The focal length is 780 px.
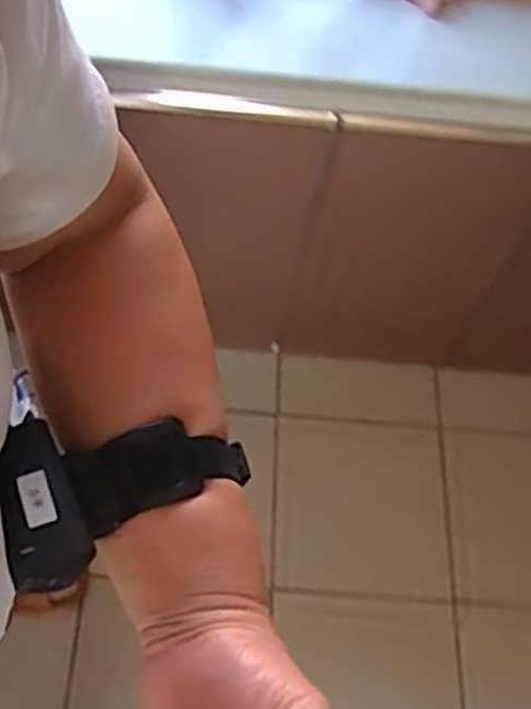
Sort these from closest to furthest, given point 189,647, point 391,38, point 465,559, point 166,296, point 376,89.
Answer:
point 189,647, point 166,296, point 376,89, point 391,38, point 465,559

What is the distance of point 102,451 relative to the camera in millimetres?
350

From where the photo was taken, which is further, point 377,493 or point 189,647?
point 377,493

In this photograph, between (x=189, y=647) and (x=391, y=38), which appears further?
(x=391, y=38)

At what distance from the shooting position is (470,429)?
1445 millimetres

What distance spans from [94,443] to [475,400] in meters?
1.202

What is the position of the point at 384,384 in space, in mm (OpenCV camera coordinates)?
(219, 54, 1470)

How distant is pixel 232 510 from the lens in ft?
1.170

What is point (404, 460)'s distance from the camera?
1.428m

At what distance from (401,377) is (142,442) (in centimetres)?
117.1

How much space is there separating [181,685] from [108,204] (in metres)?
0.214

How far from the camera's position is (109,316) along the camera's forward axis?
360 millimetres

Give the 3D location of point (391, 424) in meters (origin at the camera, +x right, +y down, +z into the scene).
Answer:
(0.228, 0.125, 1.446)

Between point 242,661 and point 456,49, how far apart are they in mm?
756

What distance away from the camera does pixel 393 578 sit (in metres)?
1.361

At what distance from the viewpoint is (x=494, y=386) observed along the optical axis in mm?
1471

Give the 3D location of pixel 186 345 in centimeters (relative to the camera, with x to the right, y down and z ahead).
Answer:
(-3.7, -0.4, 36.4)

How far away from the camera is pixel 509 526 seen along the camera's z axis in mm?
1387

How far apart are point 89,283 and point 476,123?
2.025 ft

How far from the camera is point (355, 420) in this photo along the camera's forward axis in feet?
4.768

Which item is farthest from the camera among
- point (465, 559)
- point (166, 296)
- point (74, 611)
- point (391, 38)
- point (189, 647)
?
point (465, 559)

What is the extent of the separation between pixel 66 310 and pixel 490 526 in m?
1.174

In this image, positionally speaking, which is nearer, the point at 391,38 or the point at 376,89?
the point at 376,89
